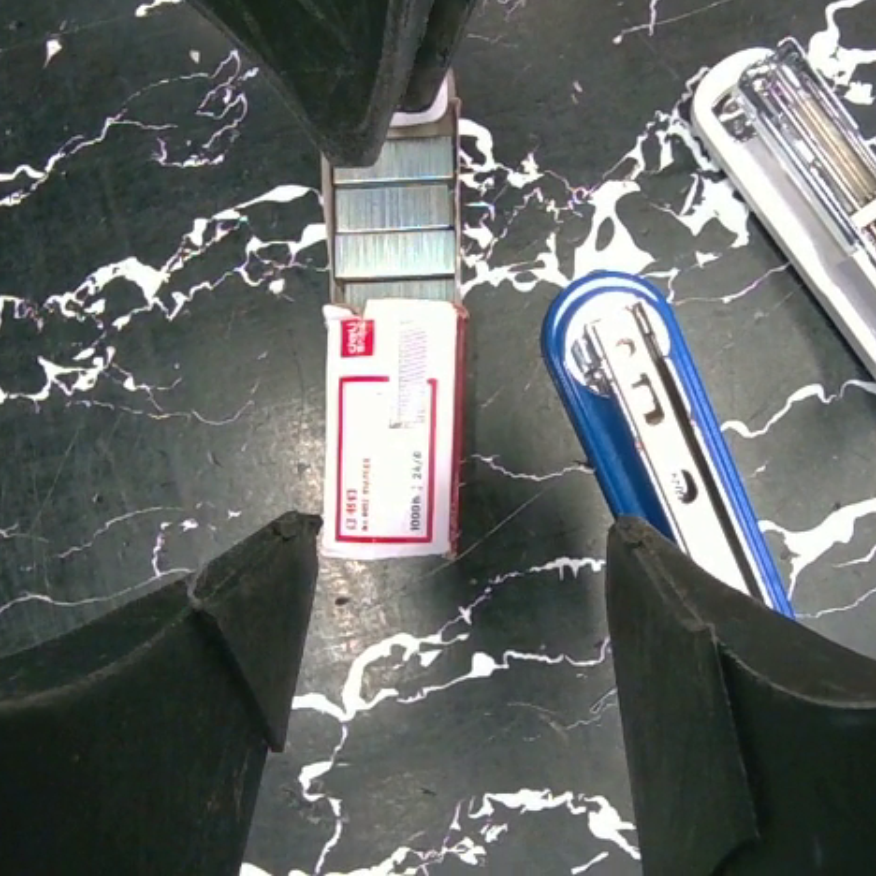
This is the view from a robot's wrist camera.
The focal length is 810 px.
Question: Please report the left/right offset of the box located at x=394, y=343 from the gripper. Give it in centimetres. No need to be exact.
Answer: 2 centimetres left

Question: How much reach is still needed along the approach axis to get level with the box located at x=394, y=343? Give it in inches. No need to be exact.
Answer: 3 inches

